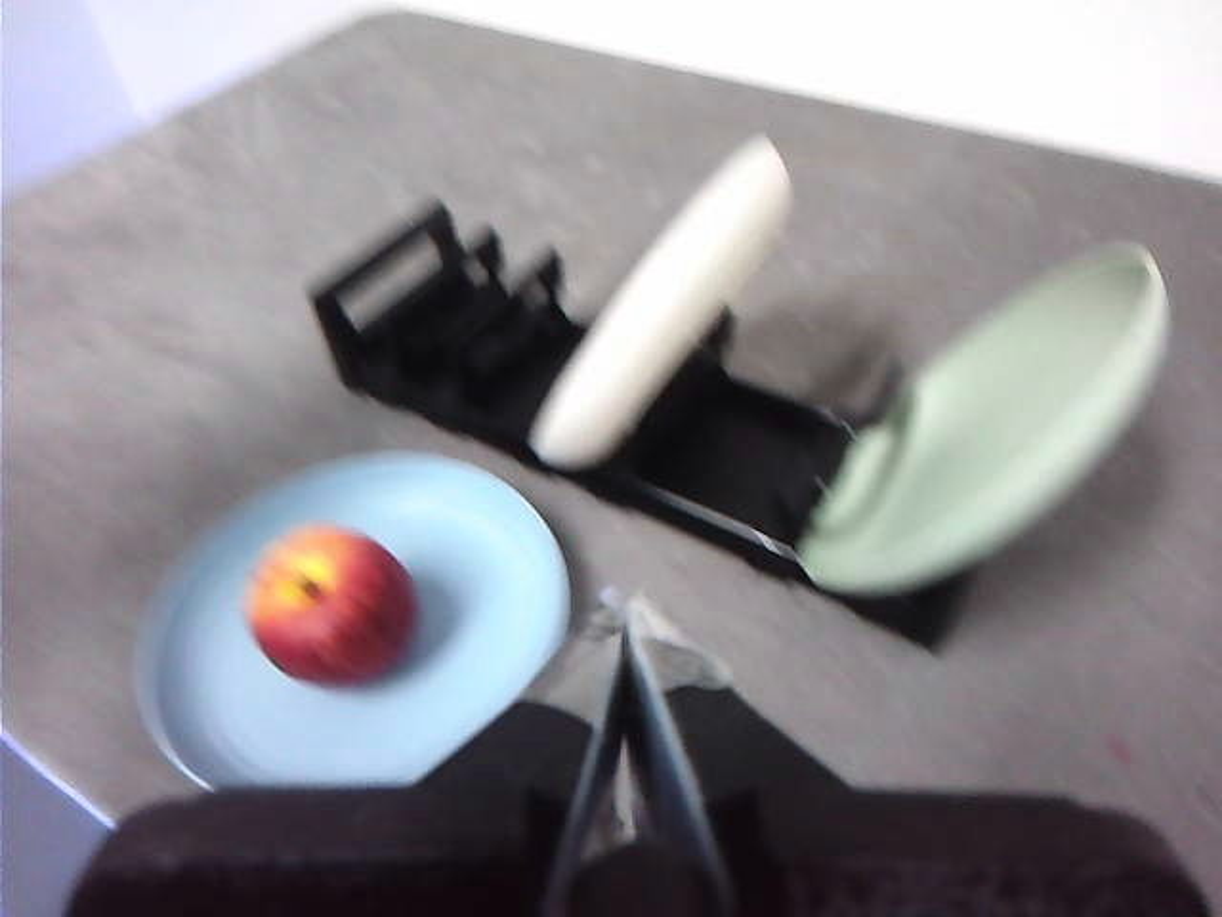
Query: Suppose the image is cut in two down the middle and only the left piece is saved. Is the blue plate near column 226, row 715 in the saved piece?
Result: yes
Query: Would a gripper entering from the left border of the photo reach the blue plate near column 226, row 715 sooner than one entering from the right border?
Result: yes
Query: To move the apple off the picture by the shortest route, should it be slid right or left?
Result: left
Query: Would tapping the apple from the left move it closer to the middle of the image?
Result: yes
